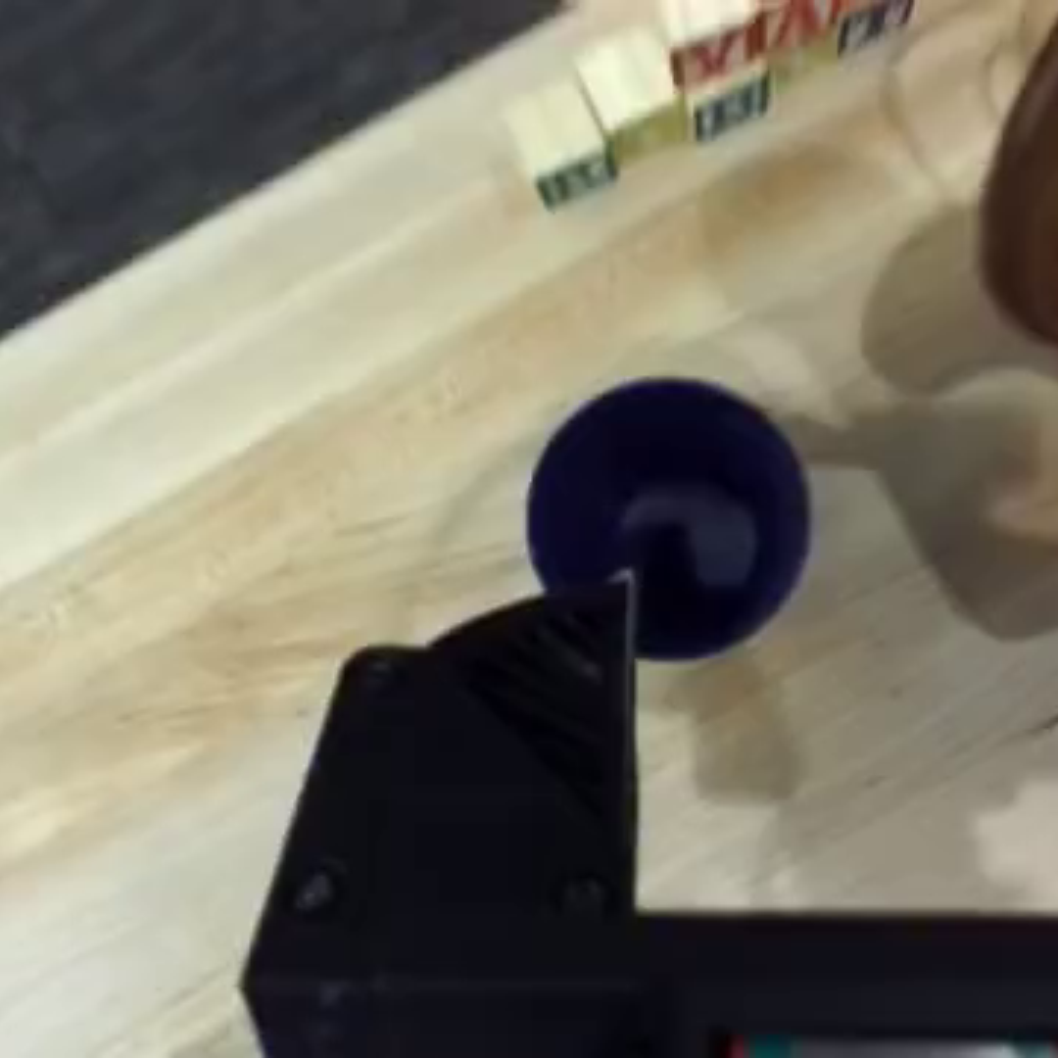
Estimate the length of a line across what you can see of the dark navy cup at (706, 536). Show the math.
Real span ~ 7.9 cm
Opposite edges: (555, 431), (789, 594)
Span in the image = sqrt((789 - 555)**2 + (594 - 431)**2) = 285 px
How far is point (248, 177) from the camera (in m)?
1.34
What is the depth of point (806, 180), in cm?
39.0
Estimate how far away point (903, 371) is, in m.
0.38
